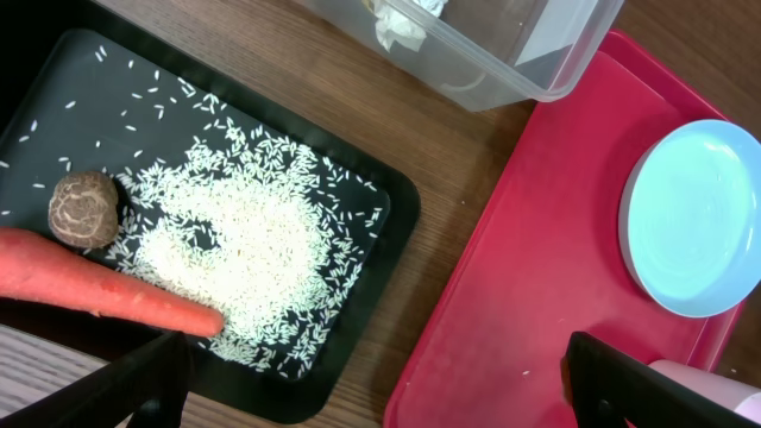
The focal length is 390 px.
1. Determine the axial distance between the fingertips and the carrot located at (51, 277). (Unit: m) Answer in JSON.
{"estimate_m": 0.114}
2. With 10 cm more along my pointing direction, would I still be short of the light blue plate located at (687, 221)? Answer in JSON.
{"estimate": true}
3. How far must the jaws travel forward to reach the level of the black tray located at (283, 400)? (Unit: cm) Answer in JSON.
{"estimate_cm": 12.5}
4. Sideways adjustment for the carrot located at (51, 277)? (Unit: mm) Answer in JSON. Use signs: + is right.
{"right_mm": -193}
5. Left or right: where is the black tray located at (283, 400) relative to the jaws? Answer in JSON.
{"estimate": "left"}
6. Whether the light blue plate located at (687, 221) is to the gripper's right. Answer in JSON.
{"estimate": true}
